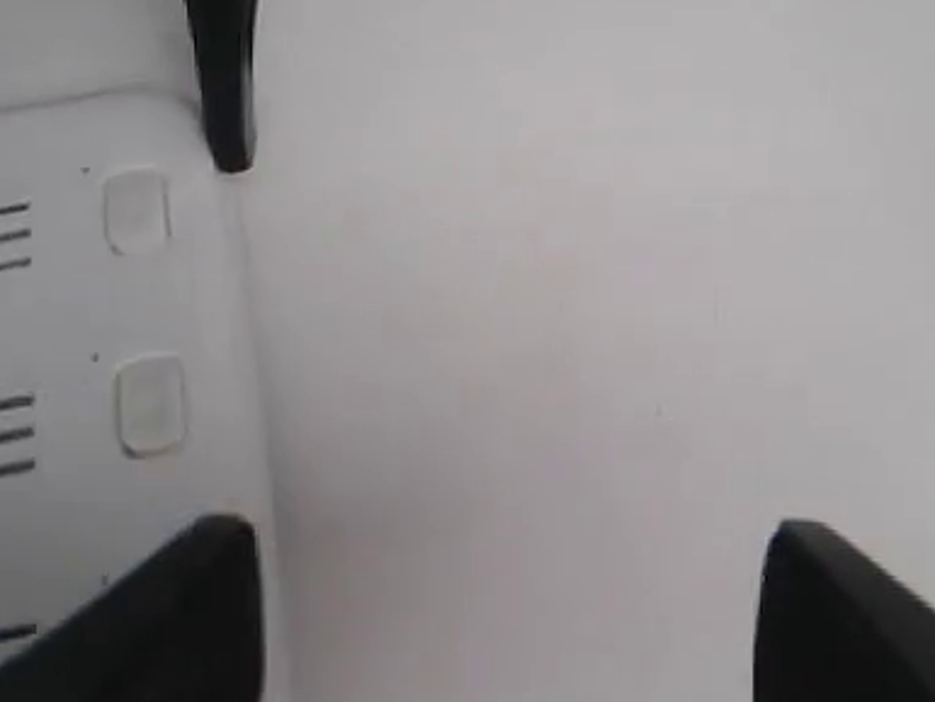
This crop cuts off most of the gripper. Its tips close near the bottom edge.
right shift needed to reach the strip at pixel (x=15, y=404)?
nope

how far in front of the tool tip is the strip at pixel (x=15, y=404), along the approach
Something like 10.2 cm.

